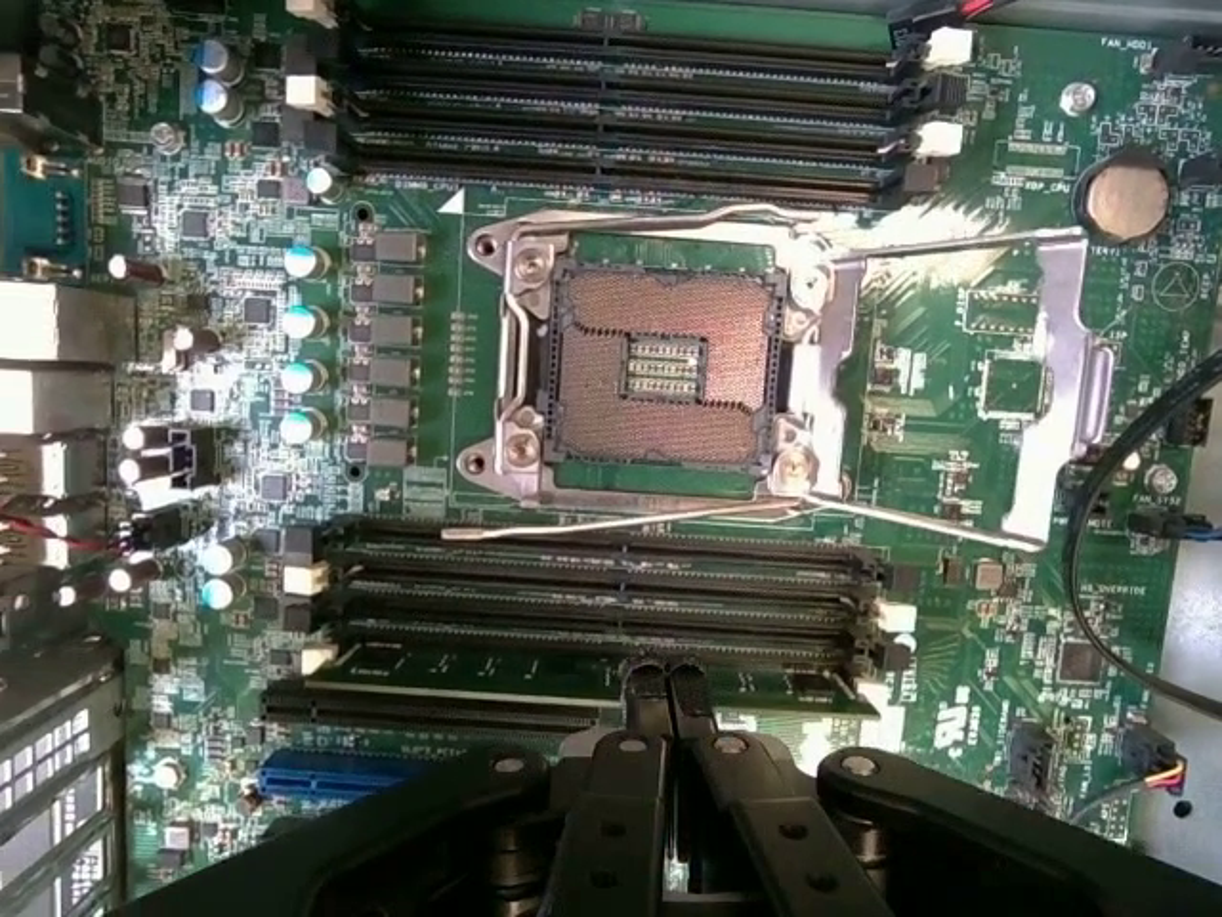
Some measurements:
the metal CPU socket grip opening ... 5.8 cm
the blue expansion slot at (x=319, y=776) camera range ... 19.9 cm
